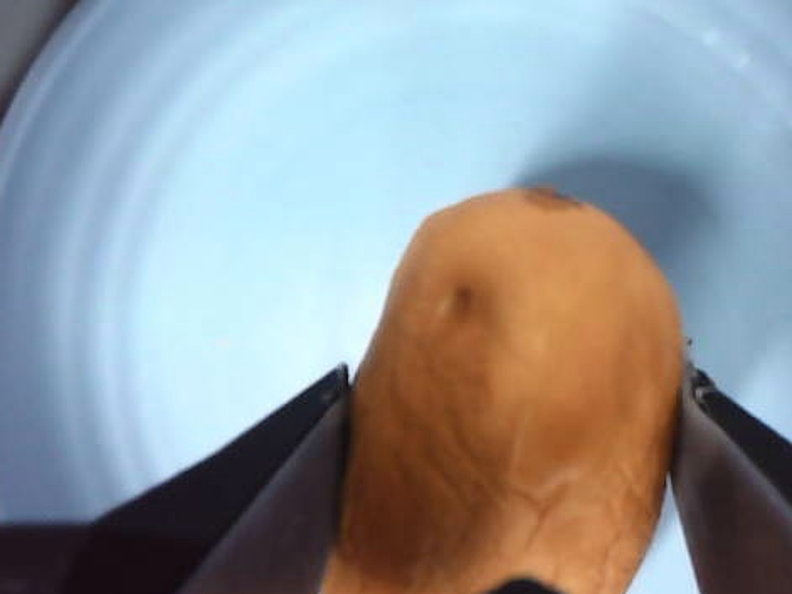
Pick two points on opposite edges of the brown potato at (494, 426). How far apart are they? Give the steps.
Real span ≈ 4.7 cm
Opposite edges: (352, 404), (669, 455)
Span in the image = √((669 - 352)² + (455 - 404)²) = 321 px
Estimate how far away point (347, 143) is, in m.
0.161
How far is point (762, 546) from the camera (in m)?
0.093
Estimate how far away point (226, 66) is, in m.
0.159
